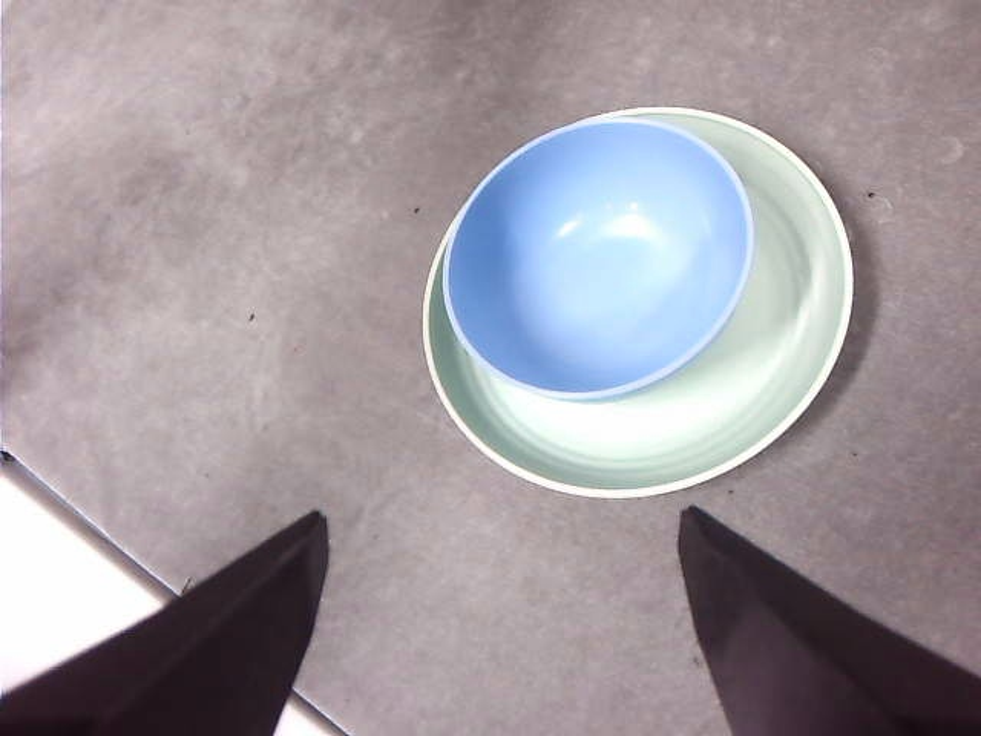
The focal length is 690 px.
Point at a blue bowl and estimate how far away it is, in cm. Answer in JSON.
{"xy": [598, 253], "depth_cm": 36.9}
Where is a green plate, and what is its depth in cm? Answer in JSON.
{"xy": [767, 368], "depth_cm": 31.4}
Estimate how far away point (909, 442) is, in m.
0.29
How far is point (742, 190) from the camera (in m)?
0.29
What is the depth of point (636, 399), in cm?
33.1
